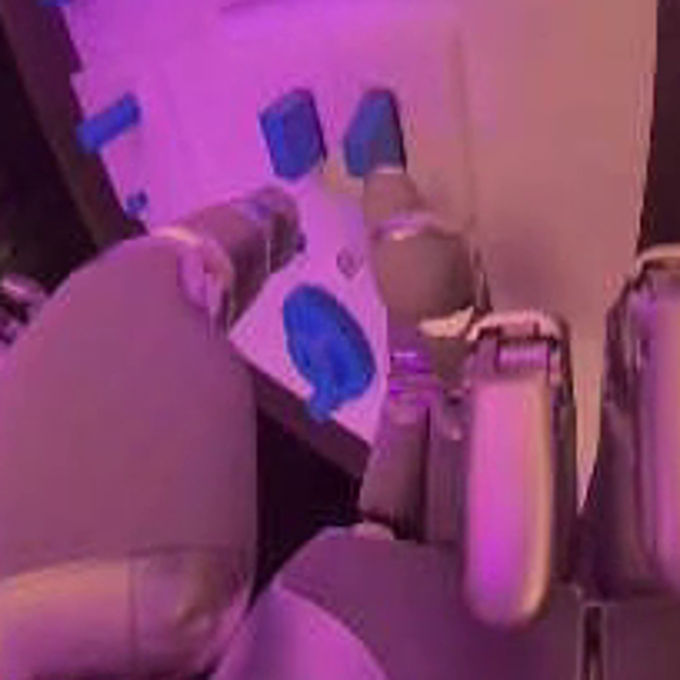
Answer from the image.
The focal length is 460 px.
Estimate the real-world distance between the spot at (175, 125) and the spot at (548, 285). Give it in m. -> Best guess: 0.211 meters.
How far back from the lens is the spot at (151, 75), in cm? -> 23.0 centimeters or so.
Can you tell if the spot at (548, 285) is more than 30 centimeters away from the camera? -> No.
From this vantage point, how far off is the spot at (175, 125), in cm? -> Roughly 23.9 centimeters from the viewpoint.
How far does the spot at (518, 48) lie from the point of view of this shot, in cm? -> That's 10.4 centimeters.
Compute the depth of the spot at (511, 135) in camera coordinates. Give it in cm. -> 12.0 centimeters from the camera.
